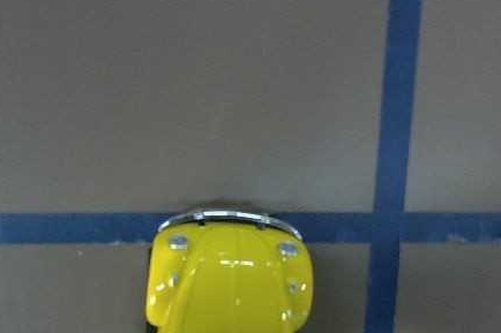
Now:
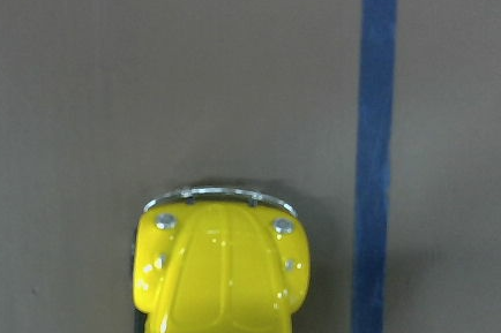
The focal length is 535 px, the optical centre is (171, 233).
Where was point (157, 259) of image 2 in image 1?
moved
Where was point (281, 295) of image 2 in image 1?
moved
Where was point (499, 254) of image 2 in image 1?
out of view
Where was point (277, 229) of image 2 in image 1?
moved
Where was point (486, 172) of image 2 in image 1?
out of view
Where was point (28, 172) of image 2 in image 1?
out of view
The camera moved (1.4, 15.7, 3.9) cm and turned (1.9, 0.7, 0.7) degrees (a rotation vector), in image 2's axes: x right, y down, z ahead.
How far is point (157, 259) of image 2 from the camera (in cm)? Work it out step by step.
In image 1: it moved, so can't triangulate
Depth by eye ≈ 13.8 cm
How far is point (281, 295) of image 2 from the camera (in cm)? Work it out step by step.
In image 1: it moved, so can't triangulate
Depth by eye ≈ 13.6 cm
